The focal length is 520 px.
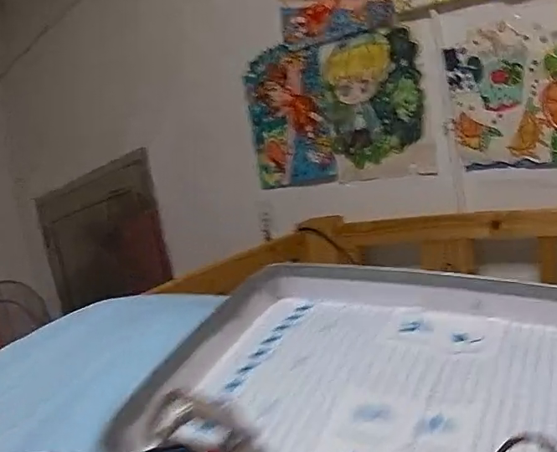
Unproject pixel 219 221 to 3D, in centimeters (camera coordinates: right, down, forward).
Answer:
(-17.8, -1.8, 156.7)

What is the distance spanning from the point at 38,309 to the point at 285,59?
1.61 metres

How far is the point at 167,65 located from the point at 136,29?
0.23 m

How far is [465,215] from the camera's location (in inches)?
41.71

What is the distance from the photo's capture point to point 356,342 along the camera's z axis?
39.0cm

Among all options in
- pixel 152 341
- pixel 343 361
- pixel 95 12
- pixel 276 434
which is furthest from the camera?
pixel 95 12

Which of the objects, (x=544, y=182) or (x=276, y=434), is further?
(x=544, y=182)

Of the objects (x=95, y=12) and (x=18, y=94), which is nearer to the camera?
(x=95, y=12)

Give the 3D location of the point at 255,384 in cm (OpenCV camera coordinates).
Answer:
(-1.8, 11.5, 36.7)

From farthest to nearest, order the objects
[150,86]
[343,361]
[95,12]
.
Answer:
[95,12], [150,86], [343,361]

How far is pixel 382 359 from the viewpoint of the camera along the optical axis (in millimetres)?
363

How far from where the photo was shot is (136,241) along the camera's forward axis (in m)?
1.86

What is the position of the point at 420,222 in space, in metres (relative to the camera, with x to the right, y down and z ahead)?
(0.313, -0.013, 1.127)

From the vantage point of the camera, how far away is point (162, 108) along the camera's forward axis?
1.63 metres

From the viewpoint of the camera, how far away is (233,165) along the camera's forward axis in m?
1.49

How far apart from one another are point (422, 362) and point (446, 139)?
83.4 cm

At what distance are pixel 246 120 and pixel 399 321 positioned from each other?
1107mm

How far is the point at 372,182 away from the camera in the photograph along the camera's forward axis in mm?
1221

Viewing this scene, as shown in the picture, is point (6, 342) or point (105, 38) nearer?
point (105, 38)

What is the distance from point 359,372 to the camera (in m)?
0.35

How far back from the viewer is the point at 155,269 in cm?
182.3

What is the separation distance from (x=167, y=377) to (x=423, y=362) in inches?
7.54

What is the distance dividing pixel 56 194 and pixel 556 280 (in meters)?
2.02
